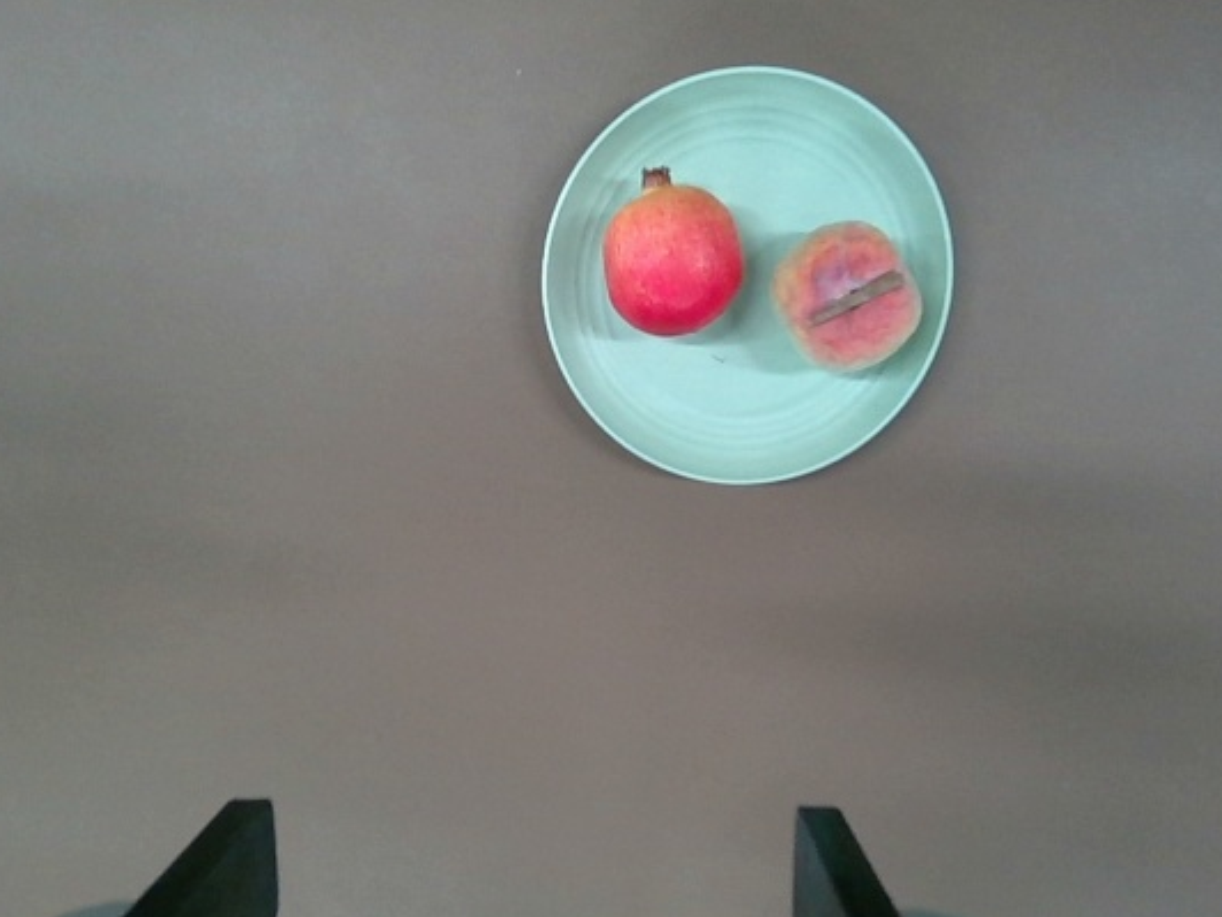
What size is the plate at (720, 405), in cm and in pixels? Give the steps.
Actual span ≈ 22.8 cm
Edge pixels: (747, 67), (747, 483)
Span in pixels = 483 - 67 = 416 px
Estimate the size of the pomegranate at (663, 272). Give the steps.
Actual span ≈ 7.7 cm
Edge pixels: (630, 323), (714, 197)
Span in pixels = sqrt((714 - 630)^2 + (323 - 197)^2) = 151 px
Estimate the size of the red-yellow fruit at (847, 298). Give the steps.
Actual span ≈ 7.6 cm
Edge pixels: (809, 234), (884, 358)
Span in pixels = sqrt((884 - 809)^2 + (358 - 234)^2) = 145 px
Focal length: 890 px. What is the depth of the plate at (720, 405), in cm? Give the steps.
Depth = focal length * actual span / span in pixels = 890 * 22.8 / 416 = 48.8 cm
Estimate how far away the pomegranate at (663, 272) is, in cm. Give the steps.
Depth = focal length * actual span / span in pixels = 890 * 7.7 / 151 = 45.4 cm
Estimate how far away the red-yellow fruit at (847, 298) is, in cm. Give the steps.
Depth = focal length * actual span / span in pixels = 890 * 7.6 / 145 = 46.6 cm
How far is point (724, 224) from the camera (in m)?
0.460
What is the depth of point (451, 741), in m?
0.609
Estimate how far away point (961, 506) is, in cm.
53.4
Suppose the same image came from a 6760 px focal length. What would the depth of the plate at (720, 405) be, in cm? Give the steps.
Depth = focal length * actual span / span in pixels = 6760 * 22.8 / 416 = 370.5 cm
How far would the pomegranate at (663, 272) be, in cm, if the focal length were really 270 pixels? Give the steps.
Depth = focal length * actual span / span in pixels = 270 * 7.7 / 151 = 13.8 cm
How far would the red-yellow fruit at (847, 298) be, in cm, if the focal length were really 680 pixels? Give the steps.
Depth = focal length * actual span / span in pixels = 680 * 7.6 / 145 = 35.6 cm
